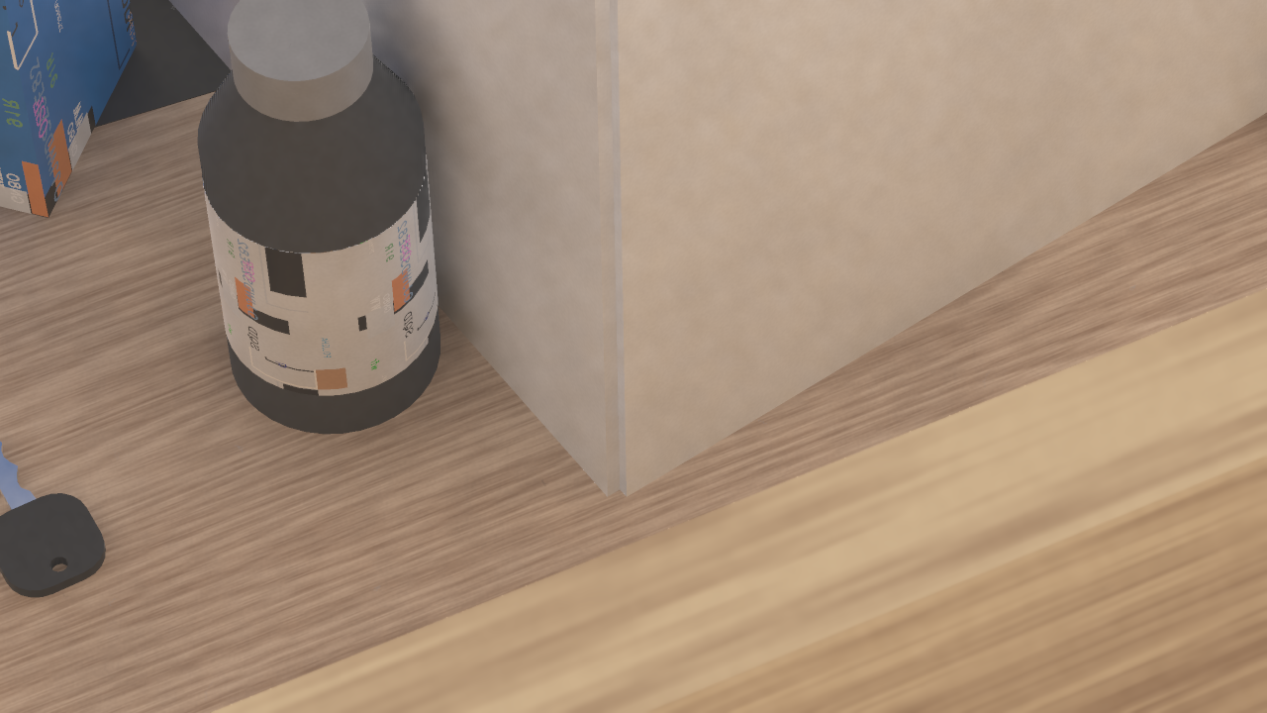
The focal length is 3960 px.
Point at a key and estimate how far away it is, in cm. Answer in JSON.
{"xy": [45, 538], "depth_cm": 89.0}
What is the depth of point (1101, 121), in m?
0.917
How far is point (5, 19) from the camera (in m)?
0.892
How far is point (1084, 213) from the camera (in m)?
0.943
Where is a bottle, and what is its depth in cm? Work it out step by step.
Position in the image: (320, 219)
Opposite edges: (209, 224), (429, 203)
Size in the image = √((429 − 209)² + (224 − 203)²) = 221 px
True size ≈ 4.9 cm
Depth = focal length × true size ÷ size in the image = 3960 × 4.9 ÷ 221 = 87.8 cm
